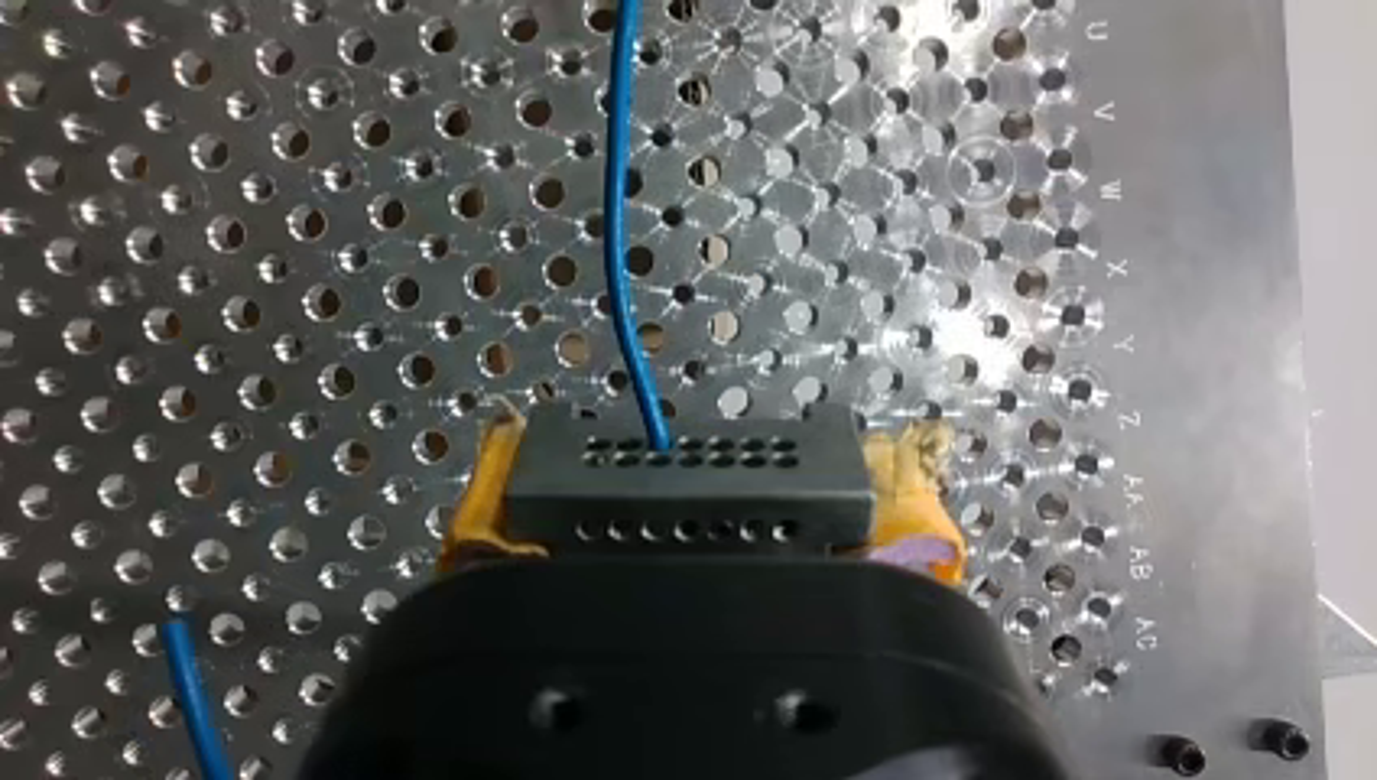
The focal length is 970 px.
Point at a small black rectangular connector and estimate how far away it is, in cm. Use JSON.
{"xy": [758, 485], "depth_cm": 11.0}
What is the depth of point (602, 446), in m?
0.12
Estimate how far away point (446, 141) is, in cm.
25.9
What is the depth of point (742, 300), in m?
0.27
